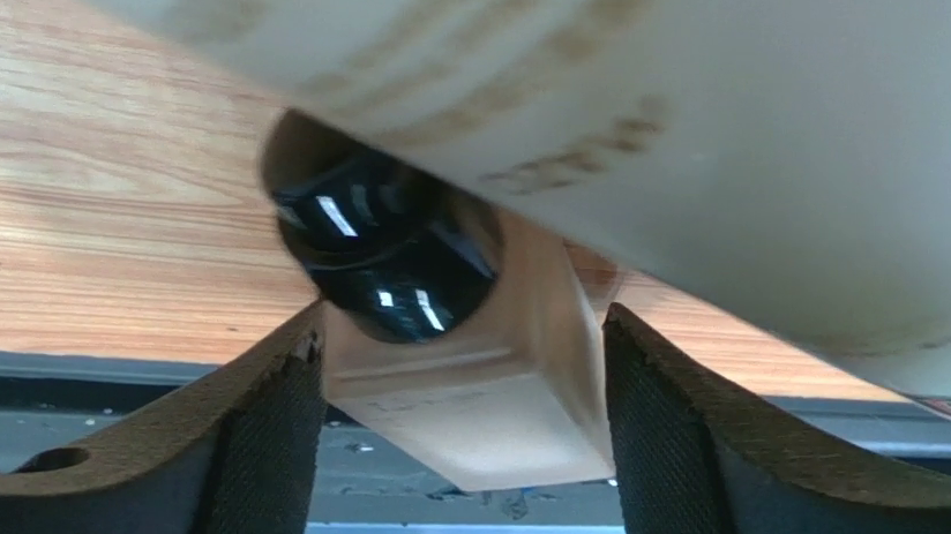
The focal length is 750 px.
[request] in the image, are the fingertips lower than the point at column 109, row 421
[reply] No.
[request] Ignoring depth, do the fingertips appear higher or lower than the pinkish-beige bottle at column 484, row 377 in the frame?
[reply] In the frame, the fingertips appear higher than the pinkish-beige bottle at column 484, row 377.
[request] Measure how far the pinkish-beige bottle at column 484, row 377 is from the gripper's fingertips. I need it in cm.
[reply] The straight-line distance between the gripper tips and the pinkish-beige bottle at column 484, row 377 is 5.2 centimetres.
